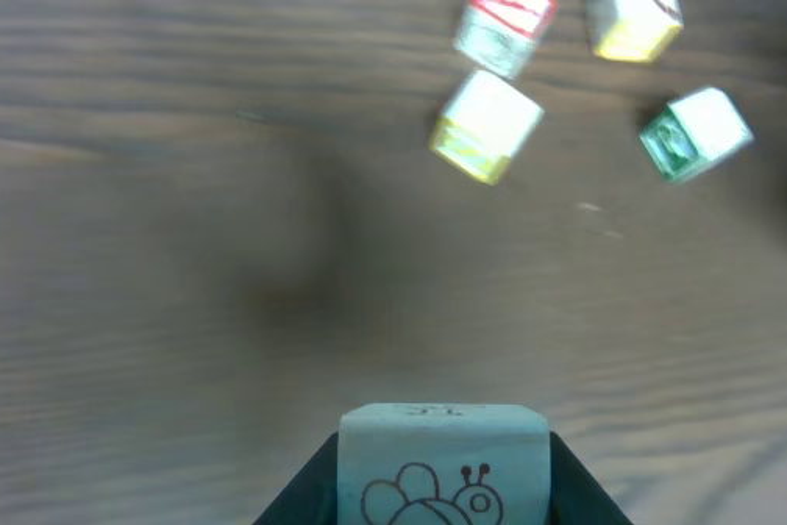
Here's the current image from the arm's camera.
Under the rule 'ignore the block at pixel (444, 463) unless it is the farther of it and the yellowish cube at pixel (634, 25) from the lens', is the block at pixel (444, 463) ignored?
yes

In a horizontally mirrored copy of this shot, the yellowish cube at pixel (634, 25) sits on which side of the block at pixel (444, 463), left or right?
left

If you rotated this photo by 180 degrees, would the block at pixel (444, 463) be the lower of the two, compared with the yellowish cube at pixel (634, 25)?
no

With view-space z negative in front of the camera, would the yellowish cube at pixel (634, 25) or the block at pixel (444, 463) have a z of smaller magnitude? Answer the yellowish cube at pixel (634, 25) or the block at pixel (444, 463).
the block

